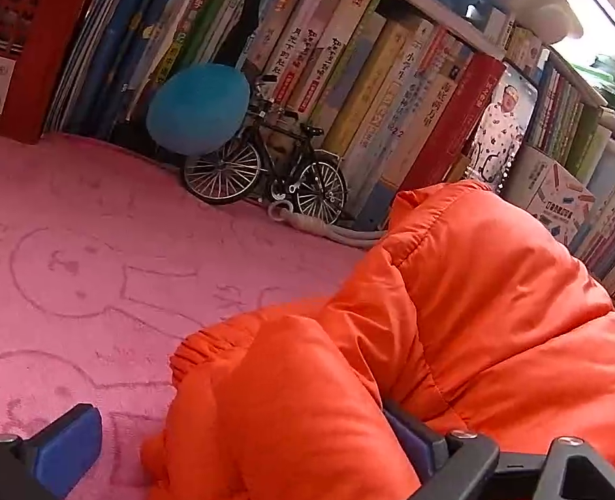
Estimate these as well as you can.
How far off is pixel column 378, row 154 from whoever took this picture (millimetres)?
461

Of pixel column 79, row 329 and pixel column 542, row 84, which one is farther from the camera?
pixel column 542, row 84

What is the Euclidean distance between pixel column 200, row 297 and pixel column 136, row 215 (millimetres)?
77

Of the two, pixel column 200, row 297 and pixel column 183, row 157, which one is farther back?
pixel column 183, row 157

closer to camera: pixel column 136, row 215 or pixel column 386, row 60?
pixel column 136, row 215

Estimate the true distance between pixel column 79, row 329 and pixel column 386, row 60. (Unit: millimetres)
359

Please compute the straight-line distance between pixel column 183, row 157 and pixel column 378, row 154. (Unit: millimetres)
191

